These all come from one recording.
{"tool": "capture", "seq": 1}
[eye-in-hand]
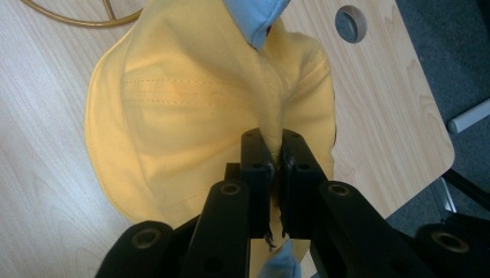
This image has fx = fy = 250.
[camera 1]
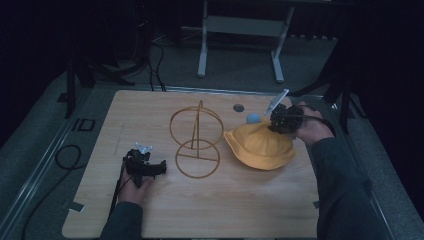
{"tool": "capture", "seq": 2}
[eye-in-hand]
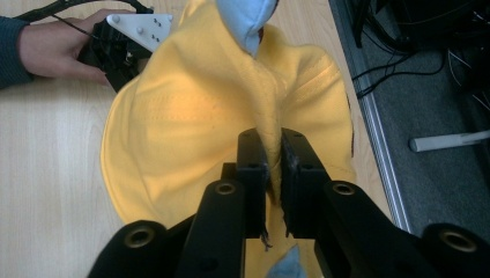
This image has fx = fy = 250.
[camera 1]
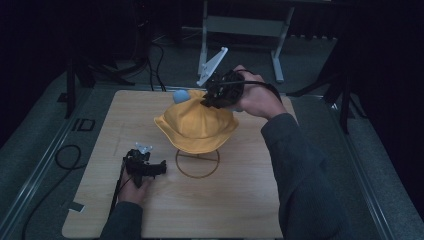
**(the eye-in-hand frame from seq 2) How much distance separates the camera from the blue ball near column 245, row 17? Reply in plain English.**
It's roughly 3.5 inches from the lens.

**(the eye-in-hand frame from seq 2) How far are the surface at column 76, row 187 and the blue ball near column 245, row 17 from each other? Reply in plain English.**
approx 13.9 inches

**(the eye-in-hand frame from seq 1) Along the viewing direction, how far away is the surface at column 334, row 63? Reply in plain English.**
Its depth is about 12.5 inches.

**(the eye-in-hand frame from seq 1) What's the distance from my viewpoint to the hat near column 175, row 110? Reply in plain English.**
Its depth is about 5.3 inches.

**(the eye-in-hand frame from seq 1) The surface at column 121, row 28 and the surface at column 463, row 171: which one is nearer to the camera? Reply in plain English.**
That's the surface at column 121, row 28.

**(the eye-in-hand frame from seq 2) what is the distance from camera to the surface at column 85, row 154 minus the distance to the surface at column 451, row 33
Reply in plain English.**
About -41.5 inches.

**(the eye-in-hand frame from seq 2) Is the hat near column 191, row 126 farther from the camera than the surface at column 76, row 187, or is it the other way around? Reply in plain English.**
Looks like the surface at column 76, row 187.

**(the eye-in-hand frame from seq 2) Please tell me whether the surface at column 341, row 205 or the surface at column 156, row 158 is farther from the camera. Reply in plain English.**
The surface at column 156, row 158 is further.

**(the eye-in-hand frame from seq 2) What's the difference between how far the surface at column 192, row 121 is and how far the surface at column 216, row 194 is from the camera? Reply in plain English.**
Just about 2.5 inches.

